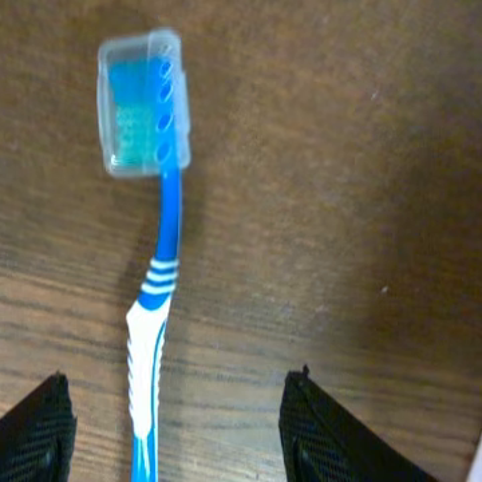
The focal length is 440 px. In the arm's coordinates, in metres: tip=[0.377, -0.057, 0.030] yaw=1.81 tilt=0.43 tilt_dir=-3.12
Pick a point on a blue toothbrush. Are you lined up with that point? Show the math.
Blue toothbrush: pixel (150, 334)
Where the gripper would land: (164, 347)
Error right in the image ≈ -0.004 m
Error up in the image ≈ 0.004 m
Image right, in the arm's axes = (cos(yaw), sin(yaw)) = (cos(1.81), sin(1.81)) = (-0.237, 0.972)
Image up, in the arm's axes = (-sin(yaw), cos(yaw)) = (-0.972, -0.237)
Move = error right × image right + error up × image up = -0.004 × (-0.237, 0.972) + 0.004 × (-0.972, -0.237) = (-0.003, -0.005) m
Target = tip + move = (0.377, -0.057) + (-0.003, -0.005) = (0.374, -0.062) m
Distance to move = √((-0.003)² + (-0.005)²) = 0.006 m
Lined up (within 0.02 m)? 0.006 < 0.02, so yes
